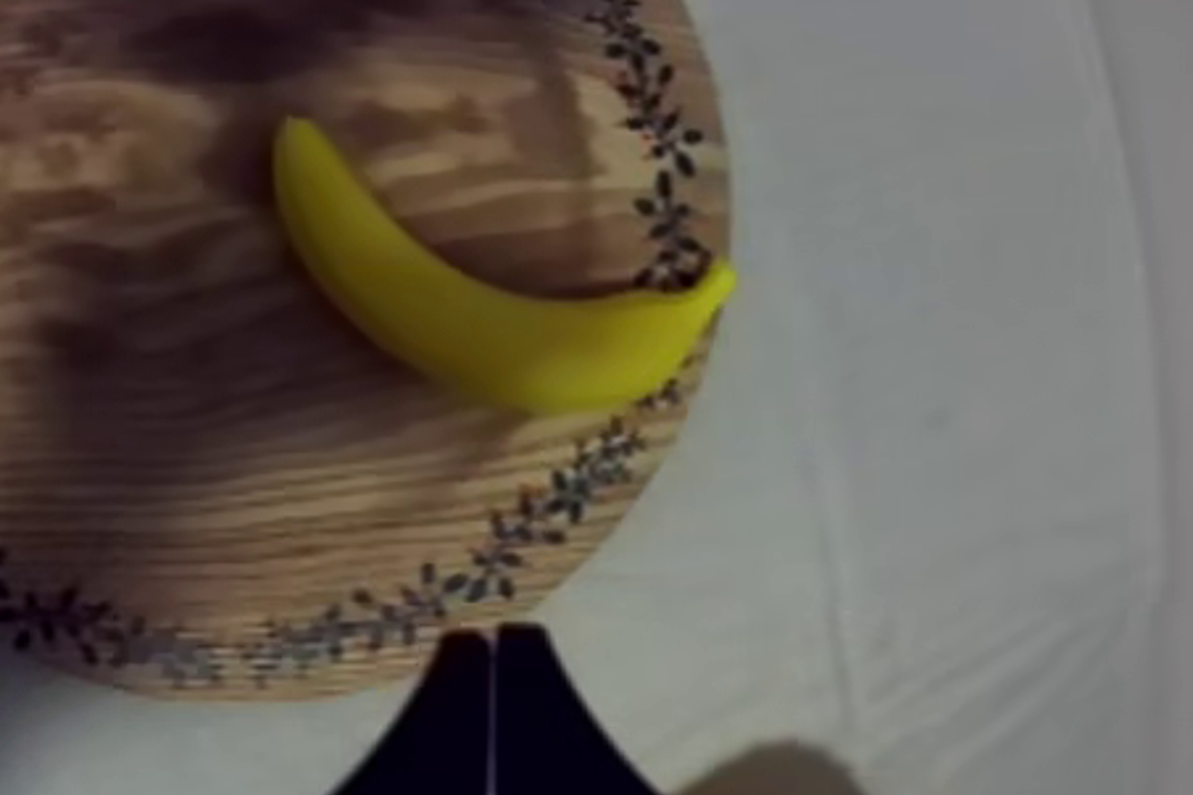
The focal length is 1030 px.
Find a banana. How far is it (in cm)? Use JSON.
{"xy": [475, 298], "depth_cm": 28.3}
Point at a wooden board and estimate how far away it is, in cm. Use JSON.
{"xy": [11, 325], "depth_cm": 27.4}
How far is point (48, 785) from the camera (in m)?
0.303
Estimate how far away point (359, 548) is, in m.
0.313
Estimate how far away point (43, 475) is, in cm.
28.3
